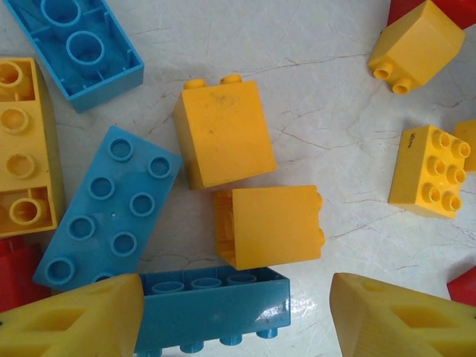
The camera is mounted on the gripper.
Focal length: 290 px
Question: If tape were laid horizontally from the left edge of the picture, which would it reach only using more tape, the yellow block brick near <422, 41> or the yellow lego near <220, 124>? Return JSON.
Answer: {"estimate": "the yellow block brick"}

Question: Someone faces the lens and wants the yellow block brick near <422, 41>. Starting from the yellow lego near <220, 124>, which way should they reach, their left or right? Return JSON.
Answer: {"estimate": "left"}

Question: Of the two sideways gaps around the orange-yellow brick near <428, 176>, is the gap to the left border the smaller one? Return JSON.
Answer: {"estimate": "no"}

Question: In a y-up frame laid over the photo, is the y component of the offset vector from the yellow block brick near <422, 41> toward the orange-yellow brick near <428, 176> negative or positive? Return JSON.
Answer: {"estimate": "negative"}

